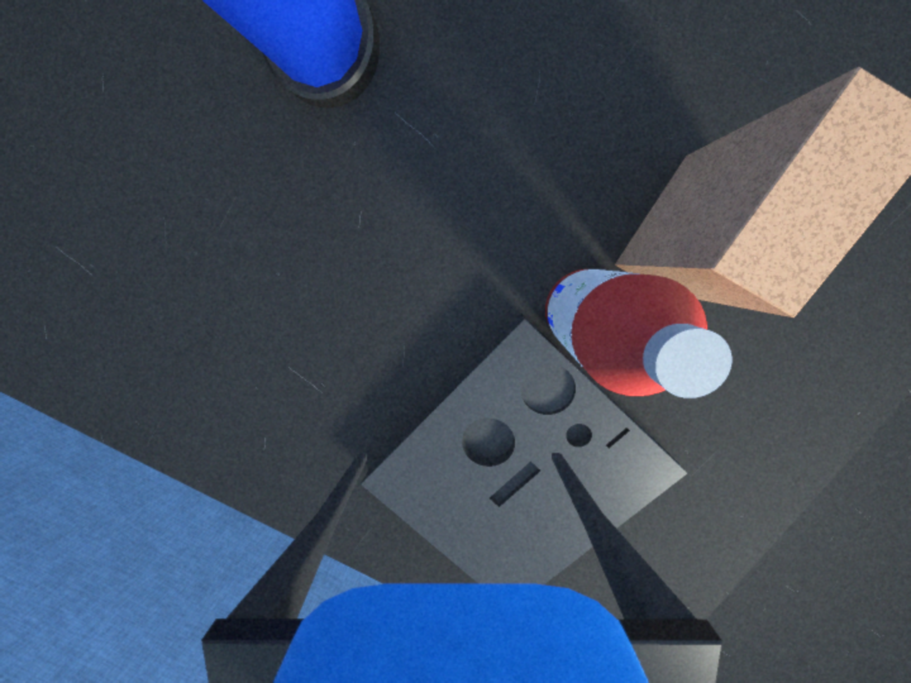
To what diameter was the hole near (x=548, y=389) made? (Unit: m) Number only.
0.046
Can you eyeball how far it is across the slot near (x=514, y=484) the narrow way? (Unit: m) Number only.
0.013
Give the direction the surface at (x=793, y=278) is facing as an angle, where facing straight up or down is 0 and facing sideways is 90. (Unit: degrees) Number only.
0
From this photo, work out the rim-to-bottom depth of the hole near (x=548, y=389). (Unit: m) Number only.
0.006
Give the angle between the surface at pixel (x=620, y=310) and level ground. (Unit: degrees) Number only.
58
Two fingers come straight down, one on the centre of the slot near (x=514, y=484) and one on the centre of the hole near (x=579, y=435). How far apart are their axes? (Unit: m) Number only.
0.073
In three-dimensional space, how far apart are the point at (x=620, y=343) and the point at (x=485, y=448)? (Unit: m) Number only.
0.195
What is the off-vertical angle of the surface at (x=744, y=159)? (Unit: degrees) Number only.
0
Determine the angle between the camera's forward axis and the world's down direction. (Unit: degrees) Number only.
14
